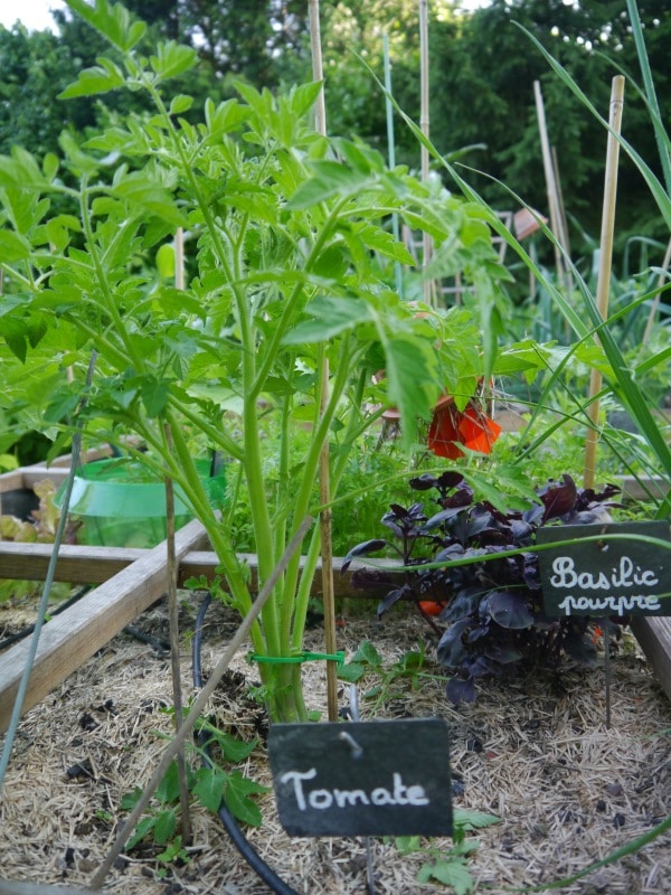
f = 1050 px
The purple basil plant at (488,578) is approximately 0.214 m in width.
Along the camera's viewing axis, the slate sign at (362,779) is 0.633 m out.
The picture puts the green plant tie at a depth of 0.749 m.
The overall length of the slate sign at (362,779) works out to 0.106 m.
